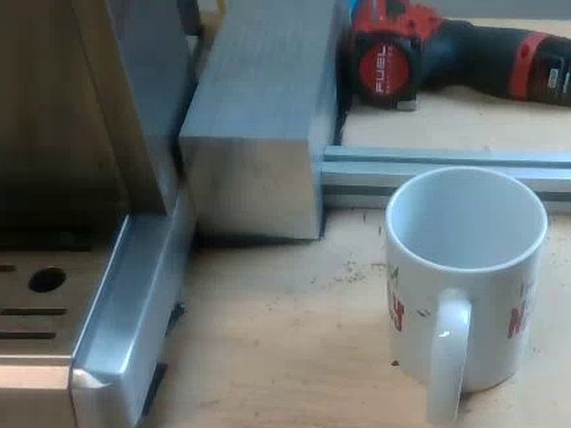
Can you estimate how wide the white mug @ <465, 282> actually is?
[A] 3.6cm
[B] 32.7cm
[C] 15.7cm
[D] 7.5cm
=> [D] 7.5cm
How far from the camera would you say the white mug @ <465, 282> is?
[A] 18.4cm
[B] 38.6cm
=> [B] 38.6cm
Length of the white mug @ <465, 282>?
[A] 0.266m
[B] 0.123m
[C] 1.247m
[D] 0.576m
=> [B] 0.123m
